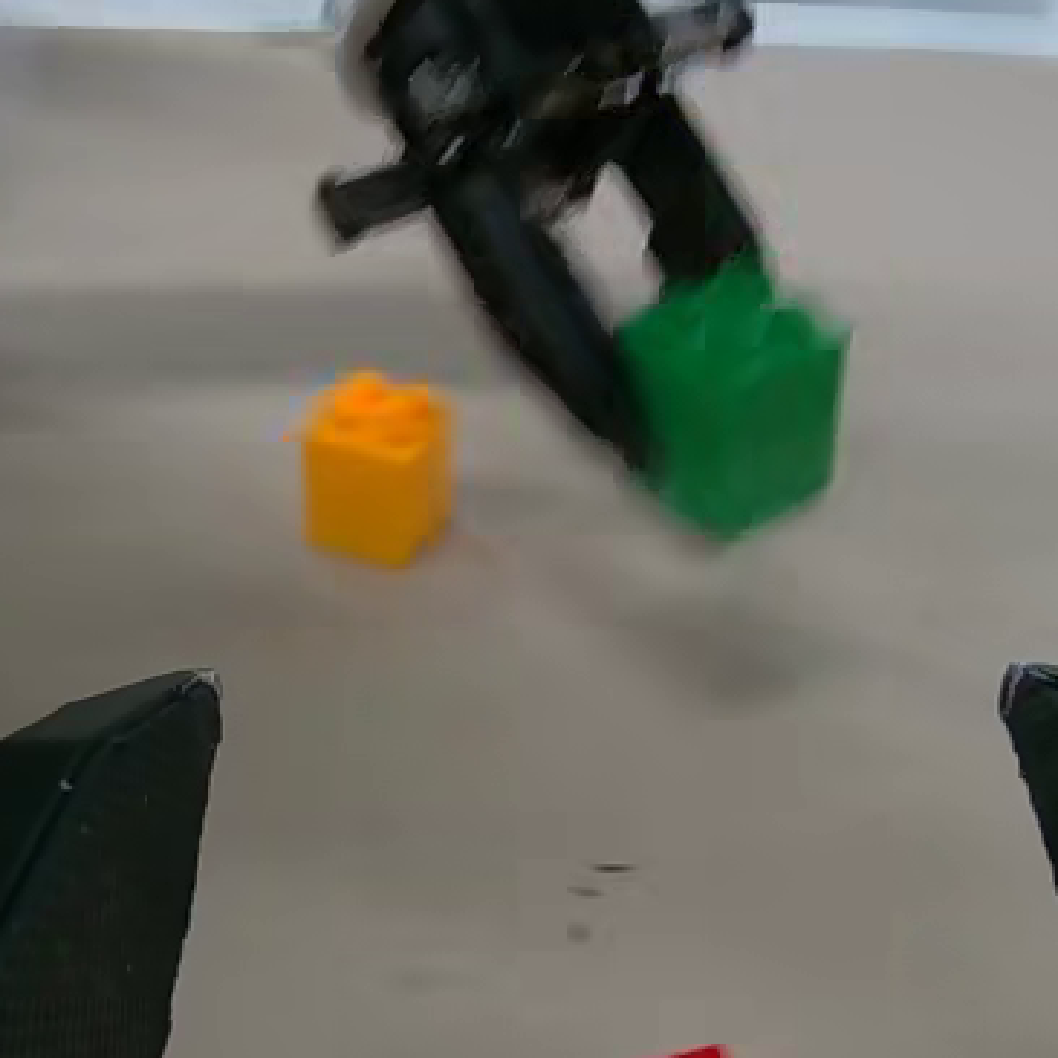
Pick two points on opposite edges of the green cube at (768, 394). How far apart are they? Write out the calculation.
Real size ≈ 4.3 cm
Edges: (646, 417), (842, 381)
Apparent size = √((842 − 646)² + (417 − 381)²) = 199 px
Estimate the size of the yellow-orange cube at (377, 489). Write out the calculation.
Real size ≈ 4.7 cm
Edges: (377, 374), (377, 562)
Apparent size = 562 − 374 = 188 px
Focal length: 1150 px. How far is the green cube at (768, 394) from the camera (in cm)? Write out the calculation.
Depth = focal length × real size / apparent size = 1150 × 4.3 / 199 = 24.8 cm
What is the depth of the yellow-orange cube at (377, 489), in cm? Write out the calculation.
Depth = focal length × real size / apparent size = 1150 × 4.7 / 188 = 28.8 cm
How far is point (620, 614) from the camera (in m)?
0.288
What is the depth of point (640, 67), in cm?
25.2
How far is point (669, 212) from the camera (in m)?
0.291
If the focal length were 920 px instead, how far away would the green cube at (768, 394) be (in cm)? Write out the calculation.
Depth = focal length × real size / apparent size = 920 × 4.3 / 199 = 19.9 cm
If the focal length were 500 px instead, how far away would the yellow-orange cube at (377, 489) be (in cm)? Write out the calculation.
Depth = focal length × real size / apparent size = 500 × 4.7 / 188 = 12.5 cm
